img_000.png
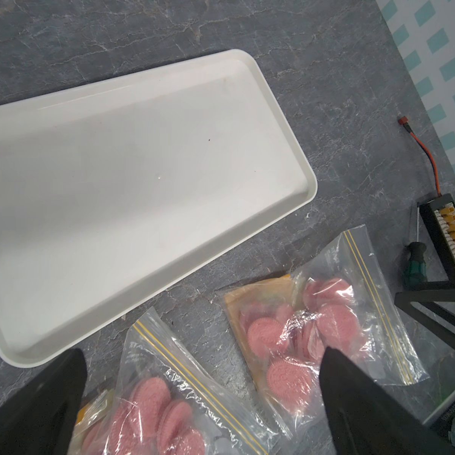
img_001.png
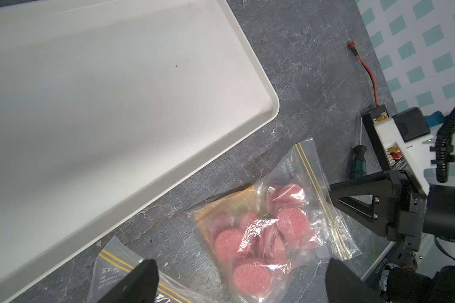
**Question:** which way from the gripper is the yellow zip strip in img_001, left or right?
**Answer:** right

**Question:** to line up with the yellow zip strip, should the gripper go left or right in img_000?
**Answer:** left

